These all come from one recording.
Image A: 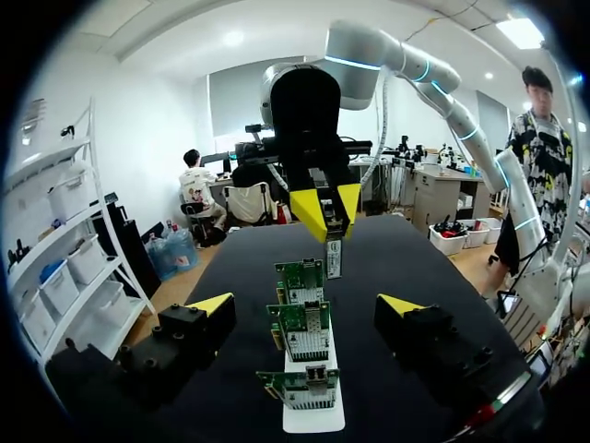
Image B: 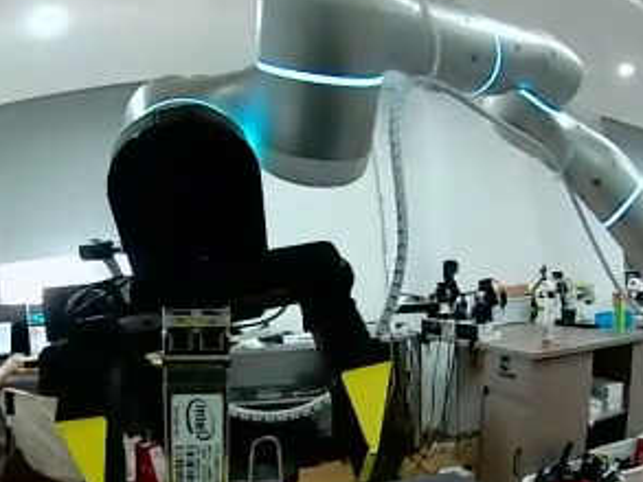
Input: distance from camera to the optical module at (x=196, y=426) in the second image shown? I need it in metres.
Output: approximately 0.09 m
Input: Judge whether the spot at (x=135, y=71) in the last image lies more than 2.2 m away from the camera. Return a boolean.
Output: true
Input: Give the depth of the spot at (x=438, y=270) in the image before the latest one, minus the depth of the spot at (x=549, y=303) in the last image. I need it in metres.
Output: -2.34 m
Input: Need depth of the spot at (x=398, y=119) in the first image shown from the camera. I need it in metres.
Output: approximately 2.54 m
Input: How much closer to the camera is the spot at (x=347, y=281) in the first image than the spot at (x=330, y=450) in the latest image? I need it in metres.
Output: 2.19 m
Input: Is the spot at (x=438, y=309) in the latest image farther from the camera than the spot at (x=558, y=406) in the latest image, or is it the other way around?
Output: the spot at (x=438, y=309) in the latest image
